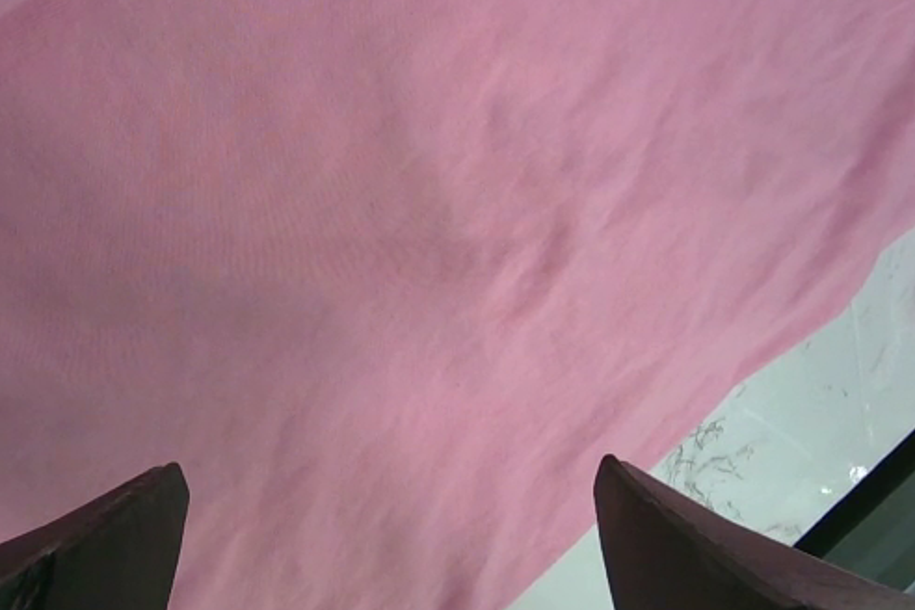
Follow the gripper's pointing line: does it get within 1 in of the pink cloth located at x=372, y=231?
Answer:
yes
